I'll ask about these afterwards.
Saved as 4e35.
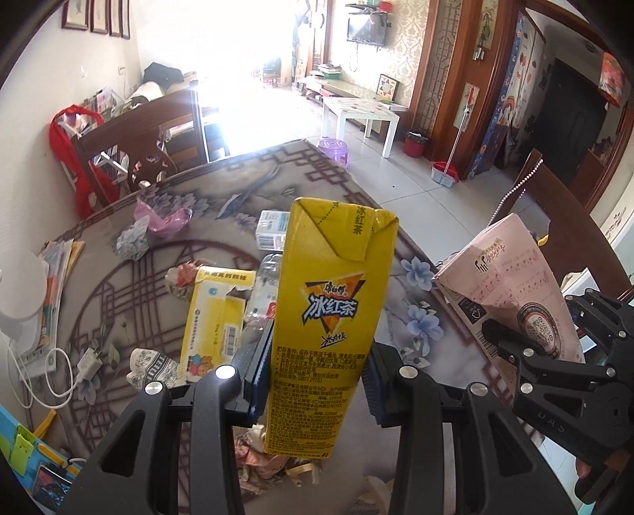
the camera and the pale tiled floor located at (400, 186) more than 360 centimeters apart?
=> no
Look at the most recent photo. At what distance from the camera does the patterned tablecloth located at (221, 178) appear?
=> 49.8 centimeters
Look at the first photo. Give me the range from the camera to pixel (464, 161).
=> 180.1 centimeters
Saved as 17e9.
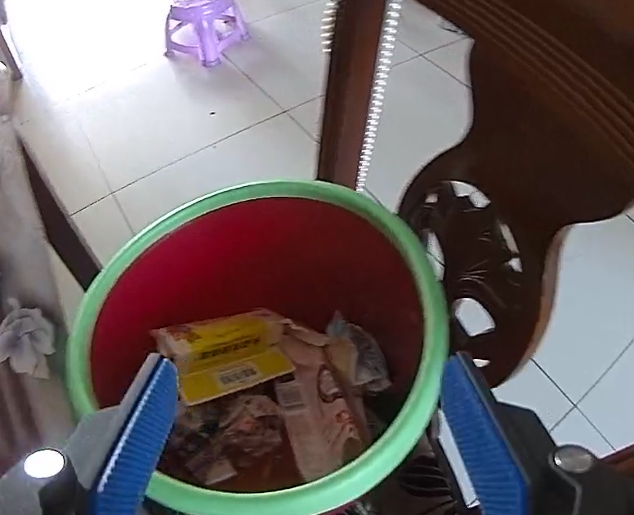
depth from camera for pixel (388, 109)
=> 152.6 centimeters
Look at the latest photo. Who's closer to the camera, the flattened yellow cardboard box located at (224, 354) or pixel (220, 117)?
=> the flattened yellow cardboard box located at (224, 354)
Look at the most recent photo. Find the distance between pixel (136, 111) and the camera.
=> 156.8 centimeters
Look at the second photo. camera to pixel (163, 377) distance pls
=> 10.9 centimeters
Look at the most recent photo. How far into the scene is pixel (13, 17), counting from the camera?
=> 213.4 centimeters
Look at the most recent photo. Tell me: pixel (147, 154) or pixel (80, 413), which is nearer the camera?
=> pixel (80, 413)
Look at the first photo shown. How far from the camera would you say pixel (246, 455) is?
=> 16.8 centimeters
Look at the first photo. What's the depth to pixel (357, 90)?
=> 240.1 centimeters
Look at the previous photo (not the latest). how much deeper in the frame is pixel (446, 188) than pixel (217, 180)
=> 135.5 centimeters
